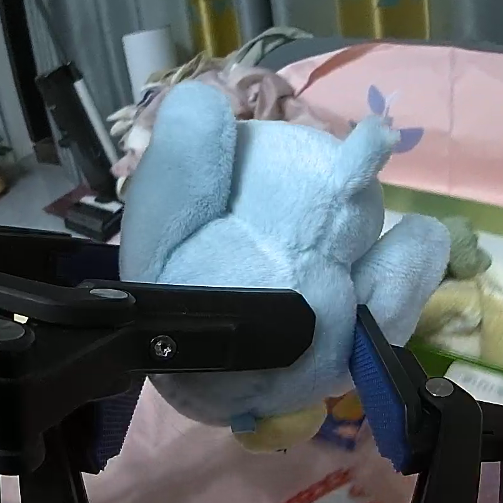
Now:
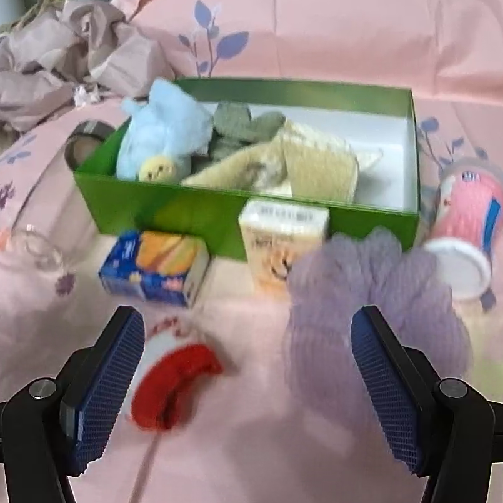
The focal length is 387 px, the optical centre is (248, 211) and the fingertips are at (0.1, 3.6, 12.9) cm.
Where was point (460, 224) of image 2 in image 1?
out of view
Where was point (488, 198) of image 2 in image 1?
out of view
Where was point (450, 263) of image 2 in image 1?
out of view
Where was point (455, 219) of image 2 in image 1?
out of view
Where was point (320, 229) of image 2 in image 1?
out of view
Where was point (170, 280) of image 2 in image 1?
[344, 426]
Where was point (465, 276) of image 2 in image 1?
out of view
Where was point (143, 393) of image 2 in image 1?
out of view
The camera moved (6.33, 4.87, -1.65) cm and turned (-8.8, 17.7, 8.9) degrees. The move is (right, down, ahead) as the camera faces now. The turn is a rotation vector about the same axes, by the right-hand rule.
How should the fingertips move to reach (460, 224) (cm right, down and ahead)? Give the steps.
Same point in image 1: out of view, so can't triangulate
Depth by eye ≈ 23.5 cm
Right of the camera ≈ 14.4 cm
Down from the camera ≈ 0.8 cm
From the fingertips = (right, down, depth) - fingertips = (14.4, 0.8, 23.5) - (0.1, 3.6, 12.9) = (14.3, -2.8, 10.6) cm
Between the fingers? no
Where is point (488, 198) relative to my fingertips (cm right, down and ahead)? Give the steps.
Same point in image 1: out of view, so can't triangulate
Depth by eye ≈ 24.7 cm
Right of the camera ≈ 17.8 cm
Down from the camera ≈ -1.0 cm
From the fingertips = (right, down, depth) - fingertips = (17.8, -1.0, 24.7) - (0.1, 3.6, 12.9) = (17.7, -4.6, 11.8) cm
Between the fingers? no
